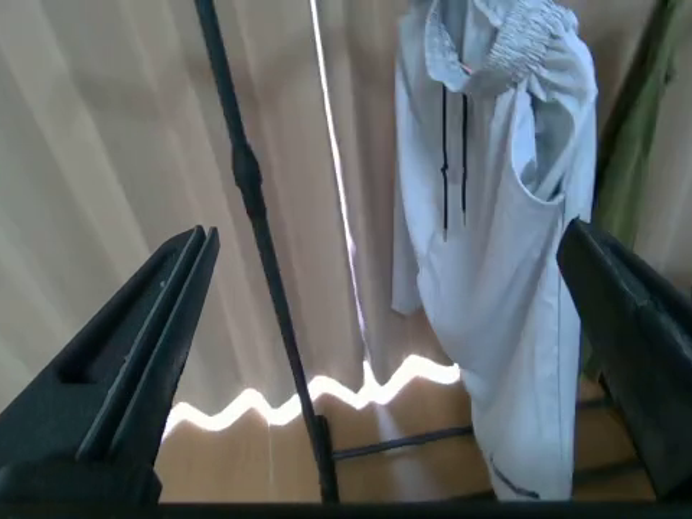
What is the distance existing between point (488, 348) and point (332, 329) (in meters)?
0.558

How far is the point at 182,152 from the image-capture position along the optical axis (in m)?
0.837

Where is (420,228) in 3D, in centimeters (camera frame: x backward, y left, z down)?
(-71.9, -11.0, -4.7)

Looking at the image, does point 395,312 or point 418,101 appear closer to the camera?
point 418,101

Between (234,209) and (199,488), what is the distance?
0.702 meters

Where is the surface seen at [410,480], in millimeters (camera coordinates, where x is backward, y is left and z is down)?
(-1079, -144, 509)

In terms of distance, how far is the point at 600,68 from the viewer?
86.7 centimetres

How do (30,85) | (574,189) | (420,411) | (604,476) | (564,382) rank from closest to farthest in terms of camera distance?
(574,189) → (564,382) → (30,85) → (604,476) → (420,411)

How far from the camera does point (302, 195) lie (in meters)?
0.941

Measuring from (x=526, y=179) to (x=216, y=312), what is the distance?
0.829 metres

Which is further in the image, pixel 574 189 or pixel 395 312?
pixel 395 312

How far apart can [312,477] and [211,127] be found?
2.690ft

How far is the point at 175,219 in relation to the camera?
0.924 meters

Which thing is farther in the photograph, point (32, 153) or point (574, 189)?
point (32, 153)

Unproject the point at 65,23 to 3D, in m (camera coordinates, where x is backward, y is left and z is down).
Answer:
(-0.695, 0.416, -0.349)

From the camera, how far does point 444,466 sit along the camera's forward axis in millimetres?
1097

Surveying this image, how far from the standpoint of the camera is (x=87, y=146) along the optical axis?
0.812m

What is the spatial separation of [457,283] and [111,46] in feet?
2.097

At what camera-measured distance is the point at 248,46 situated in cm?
78.0

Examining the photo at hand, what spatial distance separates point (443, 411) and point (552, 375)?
2.289 feet

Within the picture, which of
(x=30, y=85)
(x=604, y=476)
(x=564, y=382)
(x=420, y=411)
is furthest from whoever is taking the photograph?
(x=420, y=411)

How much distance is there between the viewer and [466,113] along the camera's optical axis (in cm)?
51.4

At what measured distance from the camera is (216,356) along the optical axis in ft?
3.862
